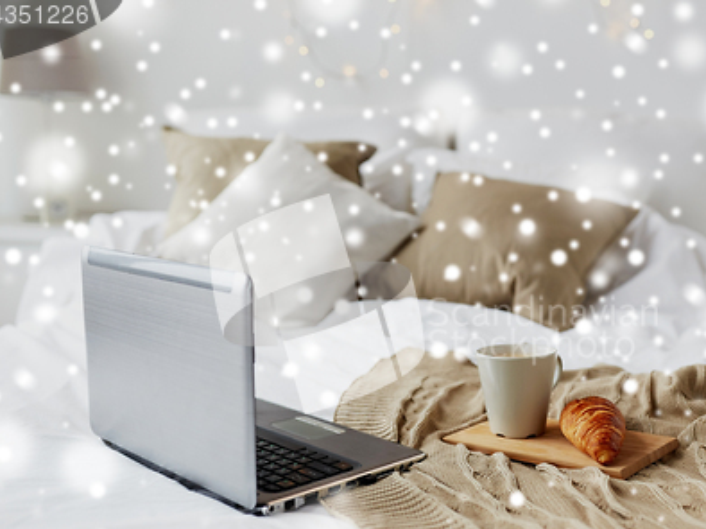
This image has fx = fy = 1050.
Query: Not the pixel distance, the real one: how far is the laptop keyboard located at (292, 467) from the laptop located at (205, 390)?
Result: Somewhere around 15 centimetres.
Query: Not the pixel distance, the real one: how far is the spot at pixel (101, 391) from the white pillow located at (626, 144)?
Result: Somewhere around 151 centimetres.
Query: Not the pixel distance, the real one: how far is the spot at pixel (327, 9) from the beige pillow located at (511, 246)?
Result: Somewhere around 118 centimetres.
Query: Not the pixel distance, the real one: how far is the white coffee mug located at (518, 386) from the spot at pixel (219, 29)?
Result: Somewhere around 204 centimetres.
Query: How far from the camera would you say the white pillow located at (626, 144) is?
Result: The depth is 249 centimetres.
